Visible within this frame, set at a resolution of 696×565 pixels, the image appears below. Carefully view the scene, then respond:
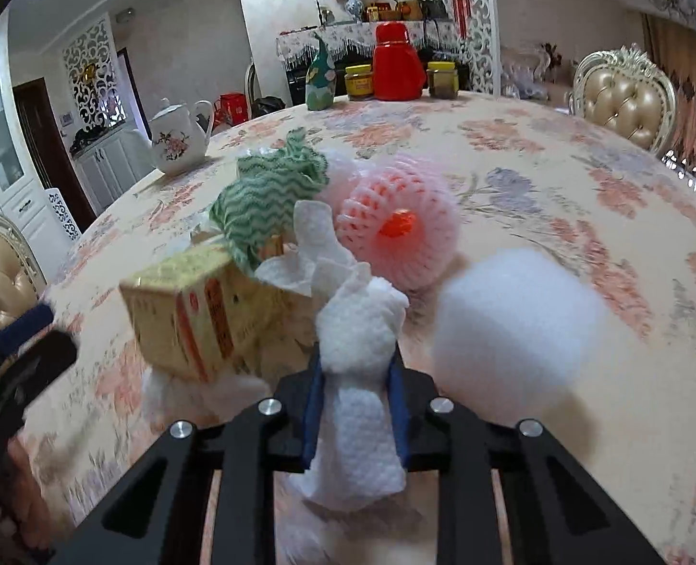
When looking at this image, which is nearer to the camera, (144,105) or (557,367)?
(557,367)

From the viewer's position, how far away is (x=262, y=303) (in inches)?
6.41

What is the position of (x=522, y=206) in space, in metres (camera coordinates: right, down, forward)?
(0.177, -0.077, 0.257)

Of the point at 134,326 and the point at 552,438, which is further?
the point at 134,326

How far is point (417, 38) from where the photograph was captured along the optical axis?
6.076 ft

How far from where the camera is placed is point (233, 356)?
0.14 m

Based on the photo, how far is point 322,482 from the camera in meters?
0.09

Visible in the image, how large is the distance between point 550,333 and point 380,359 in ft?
0.20

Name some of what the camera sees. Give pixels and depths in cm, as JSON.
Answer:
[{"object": "table", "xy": [598, 193], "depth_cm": 26.1}]

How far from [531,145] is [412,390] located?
0.49 m

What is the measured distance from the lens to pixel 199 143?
1.677 feet

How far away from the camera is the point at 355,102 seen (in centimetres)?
74.6

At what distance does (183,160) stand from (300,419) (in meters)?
0.60

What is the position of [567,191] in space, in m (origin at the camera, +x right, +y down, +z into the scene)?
(0.261, -0.108, 0.270)

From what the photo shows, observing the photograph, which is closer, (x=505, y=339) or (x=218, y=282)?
(x=505, y=339)

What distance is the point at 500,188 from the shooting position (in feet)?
0.94

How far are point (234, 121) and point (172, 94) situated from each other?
5.054 feet

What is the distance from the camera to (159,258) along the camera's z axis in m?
0.29
